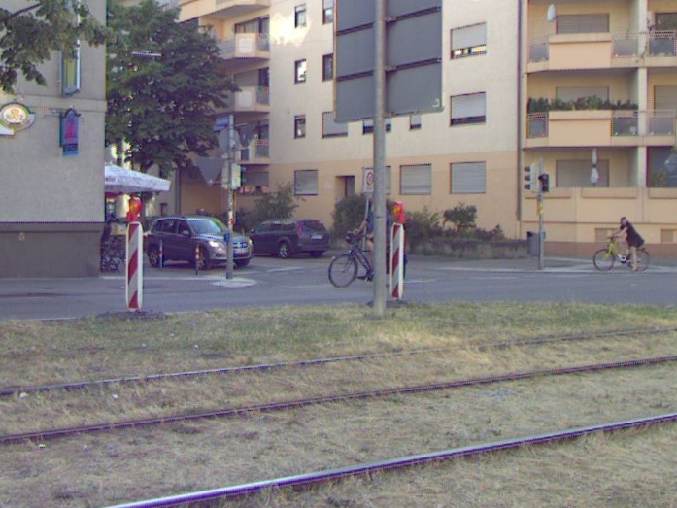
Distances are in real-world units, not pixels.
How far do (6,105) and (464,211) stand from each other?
21685mm

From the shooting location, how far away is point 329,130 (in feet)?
157

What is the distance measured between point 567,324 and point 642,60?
93.1 ft

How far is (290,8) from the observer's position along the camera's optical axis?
50.0m

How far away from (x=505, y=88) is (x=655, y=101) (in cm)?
555

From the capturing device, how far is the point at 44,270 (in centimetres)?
2082

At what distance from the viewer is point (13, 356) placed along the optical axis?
8217 millimetres

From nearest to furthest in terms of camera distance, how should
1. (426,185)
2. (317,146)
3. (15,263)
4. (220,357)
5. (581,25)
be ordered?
1. (220,357)
2. (15,263)
3. (581,25)
4. (426,185)
5. (317,146)

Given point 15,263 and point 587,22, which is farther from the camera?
point 587,22

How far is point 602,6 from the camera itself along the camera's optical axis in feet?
128

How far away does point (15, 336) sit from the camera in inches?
364

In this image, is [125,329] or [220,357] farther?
[125,329]

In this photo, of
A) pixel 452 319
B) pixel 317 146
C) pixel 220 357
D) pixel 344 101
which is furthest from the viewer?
pixel 317 146

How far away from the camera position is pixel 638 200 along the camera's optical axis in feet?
122

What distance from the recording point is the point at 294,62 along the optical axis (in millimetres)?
50066

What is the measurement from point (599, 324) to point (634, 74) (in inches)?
1077

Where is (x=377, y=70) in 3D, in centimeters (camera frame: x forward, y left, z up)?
(1231, -47, 224)

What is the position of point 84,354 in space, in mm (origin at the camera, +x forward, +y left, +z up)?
(8396, 2272, -874)

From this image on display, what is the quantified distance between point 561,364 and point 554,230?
29.9 m

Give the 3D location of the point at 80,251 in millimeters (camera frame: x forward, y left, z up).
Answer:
(21557, 5979, 53)

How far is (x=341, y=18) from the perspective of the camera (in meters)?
12.9

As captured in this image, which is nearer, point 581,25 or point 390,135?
point 581,25

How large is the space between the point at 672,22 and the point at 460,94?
856cm
